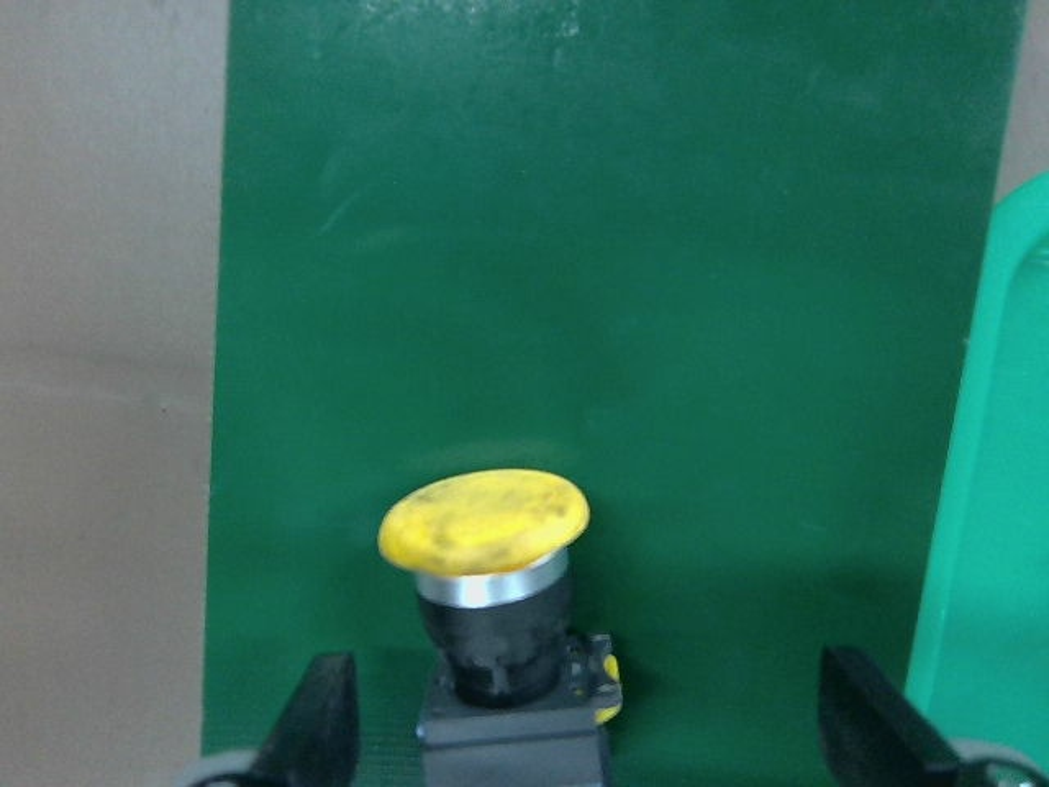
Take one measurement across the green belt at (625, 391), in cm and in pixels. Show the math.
Actual span ≈ 14.5 cm
Edge pixels: (216, 381), (952, 400)
Apparent span = √((952 - 216)² + (400 - 381)²) = 736 px
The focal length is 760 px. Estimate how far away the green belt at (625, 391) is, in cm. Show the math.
Distance = focal length × actual span / apparent span = 760 × 14.5 / 736 = 15.0 cm
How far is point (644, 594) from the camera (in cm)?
15.5
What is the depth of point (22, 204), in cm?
21.7
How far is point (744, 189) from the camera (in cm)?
14.4
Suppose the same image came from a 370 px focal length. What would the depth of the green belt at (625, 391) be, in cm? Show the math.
Distance = focal length × actual span / apparent span = 370 × 14.5 / 736 = 7.3 cm
